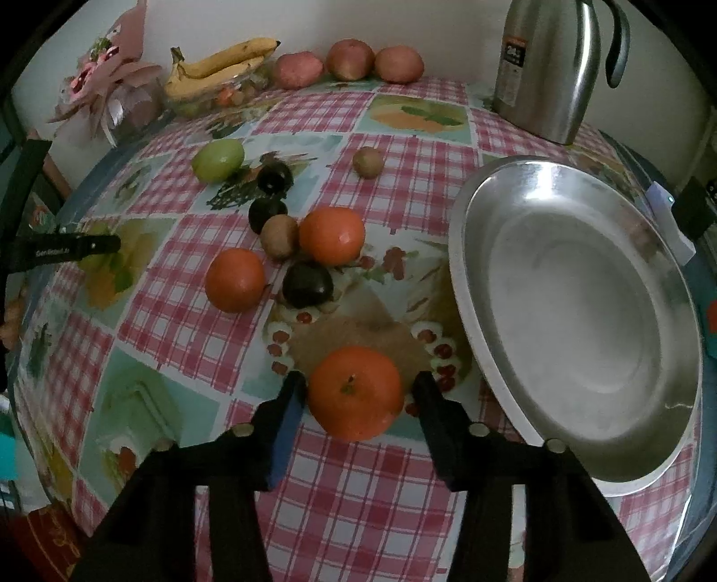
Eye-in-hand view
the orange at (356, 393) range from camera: 0.097 m
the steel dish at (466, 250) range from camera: 0.126 m
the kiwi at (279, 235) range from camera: 0.148 m
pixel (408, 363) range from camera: 0.132 m
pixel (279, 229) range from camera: 0.148 m
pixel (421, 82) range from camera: 0.304 m
